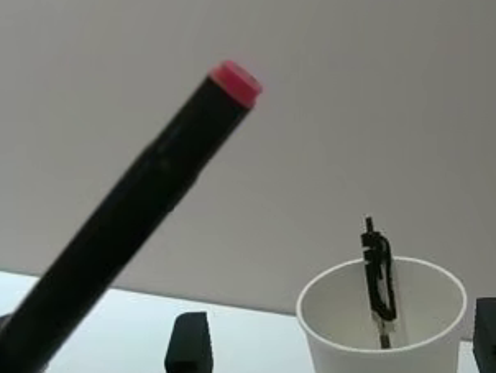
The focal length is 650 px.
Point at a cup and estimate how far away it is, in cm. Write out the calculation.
Pixel: (386, 372)
Endpoints: (310, 353), (456, 360)
Span in pixels = √((456 - 310)² + (360 - 353)²) = 146 px
Actual span ≈ 7.1 cm
Depth = focal length × actual span / span in pixels = 650 × 7.1 / 146 = 31.6 cm
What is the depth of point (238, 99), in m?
0.147
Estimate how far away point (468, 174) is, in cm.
43.0
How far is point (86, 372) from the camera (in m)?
0.489
